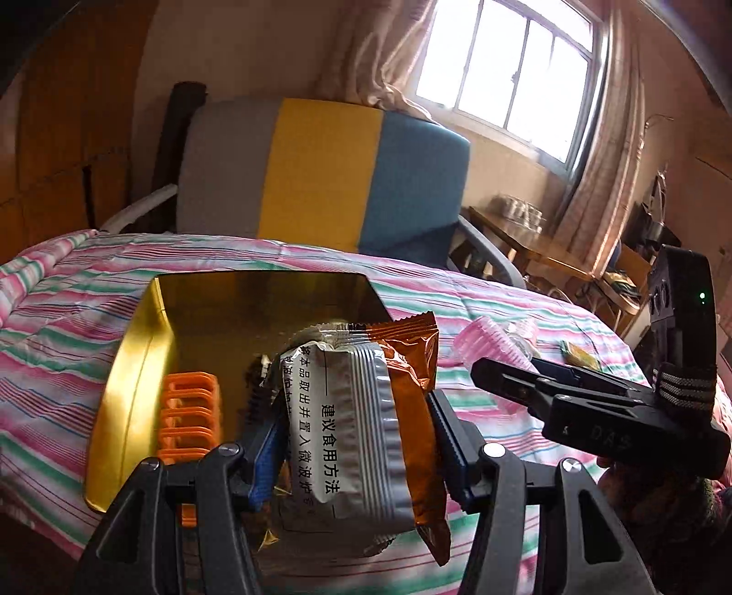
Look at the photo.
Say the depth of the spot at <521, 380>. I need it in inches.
5.5 inches.
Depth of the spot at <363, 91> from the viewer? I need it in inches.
31.2 inches.
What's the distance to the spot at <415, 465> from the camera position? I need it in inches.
3.5 inches.
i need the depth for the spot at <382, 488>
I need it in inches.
3.0 inches.
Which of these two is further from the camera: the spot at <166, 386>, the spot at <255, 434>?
The spot at <166, 386>.
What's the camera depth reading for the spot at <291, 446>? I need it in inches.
3.4 inches.
